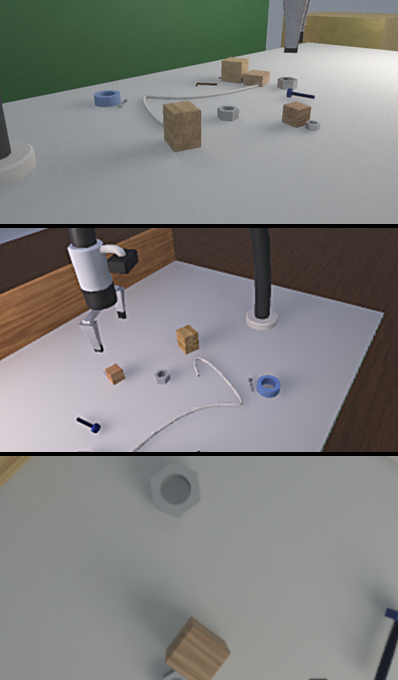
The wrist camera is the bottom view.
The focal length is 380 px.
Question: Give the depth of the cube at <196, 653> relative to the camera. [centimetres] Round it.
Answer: 25cm

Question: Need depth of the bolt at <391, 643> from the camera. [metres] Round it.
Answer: 0.28m

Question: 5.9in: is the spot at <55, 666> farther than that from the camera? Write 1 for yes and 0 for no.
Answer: 1

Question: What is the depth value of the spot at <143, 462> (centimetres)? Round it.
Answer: 27cm

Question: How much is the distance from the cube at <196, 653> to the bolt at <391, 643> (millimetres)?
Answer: 138mm

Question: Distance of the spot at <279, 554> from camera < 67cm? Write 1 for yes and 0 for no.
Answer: 1

